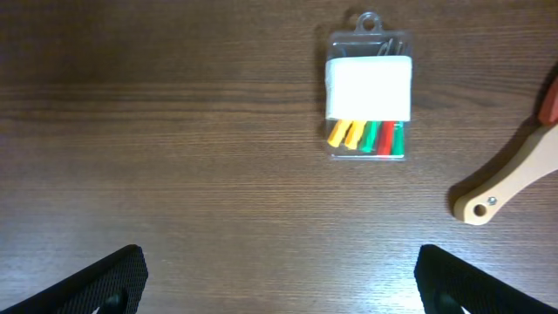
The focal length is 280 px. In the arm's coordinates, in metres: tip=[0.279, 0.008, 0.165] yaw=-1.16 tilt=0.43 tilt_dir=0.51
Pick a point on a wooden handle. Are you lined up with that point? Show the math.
Wooden handle: pixel (534, 162)
Spot straight below the gripper: (285, 192)
Offset right in the image ≈ 0.214 m
Offset up in the image ≈ 0.031 m
Image right, in the arm's axes = (cos(yaw), sin(yaw)) = (cos(-1.16), sin(-1.16)) = (0.399, -0.917)
Image up, in the arm's axes = (-sin(yaw), cos(yaw)) = (0.917, 0.399)
Move = offset right × image right + offset up × image up = 0.214 × (0.399, -0.917) + 0.031 × (0.917, 0.399) = (0.114, -0.184) m
New position = tip + move = (0.279, 0.008) + (0.114, -0.184) = (0.393, -0.176) m
Length of the move = √(0.114² + (-0.184)²) = 0.216 m
Lined up (within 0.02 m)? 0.216 ≥ 0.02, so no
